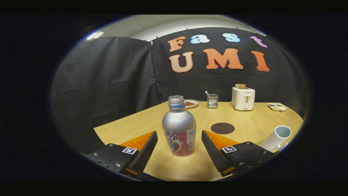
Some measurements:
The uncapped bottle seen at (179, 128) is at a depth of 16 cm.
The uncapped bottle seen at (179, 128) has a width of 7 cm.
